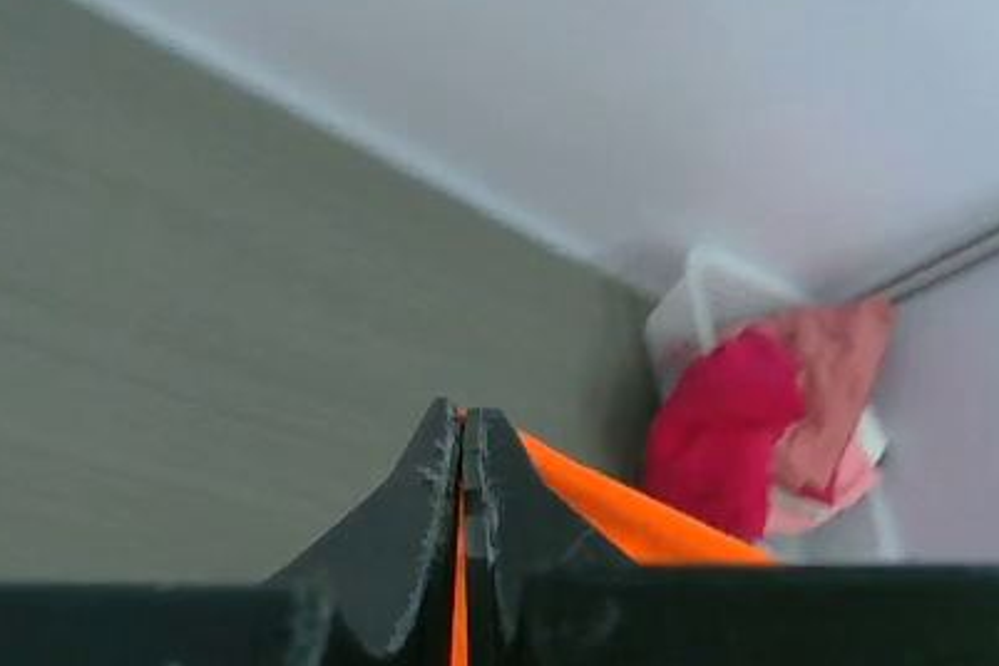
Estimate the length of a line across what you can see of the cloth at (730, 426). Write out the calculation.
True size ≈ 11.1 cm
Opposite edges: (664, 405), (780, 443)
Size in pixels = sqrt((780 - 664)^2 + (443 - 405)^2) = 122 px
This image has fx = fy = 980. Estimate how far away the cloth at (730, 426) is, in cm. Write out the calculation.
Distance from the camera = focal length * true size / size in pixels = 980 * 11.1 / 122 = 89.2 cm
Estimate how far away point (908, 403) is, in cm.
107.3
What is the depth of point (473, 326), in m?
0.911
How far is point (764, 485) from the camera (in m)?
0.887
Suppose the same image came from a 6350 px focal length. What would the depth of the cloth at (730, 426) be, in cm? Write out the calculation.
Distance from the camera = focal length * true size / size in pixels = 6350 * 11.1 / 122 = 577.7 cm
